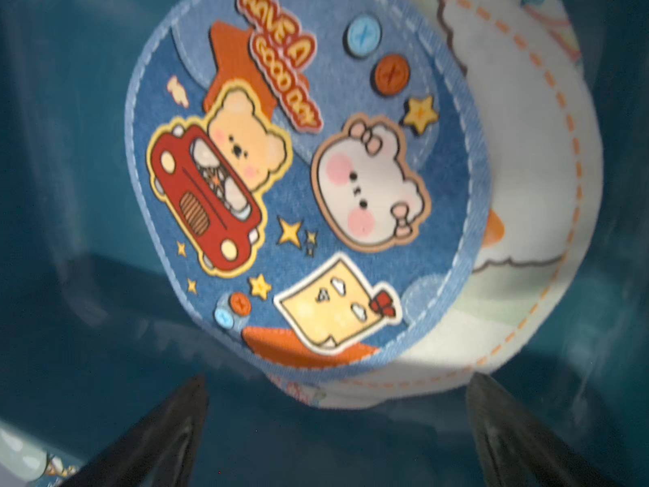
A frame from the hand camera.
* **distance the denim-blue coaster @ [303, 180] to the cream coaster @ [534, 177]:** 4 inches
* **measured depth of the cream coaster @ [534, 177]:** 4 inches
* **range the point at [548, 181] to the point at [250, 152]:** 5 inches
* **camera-to-denim-blue coaster @ [303, 180] distance:** 5 inches
* **the point at [250, 152] depth estimate:** 5 inches
* **3D dist the point at [176, 137] to the point at [522, 276]:** 7 inches
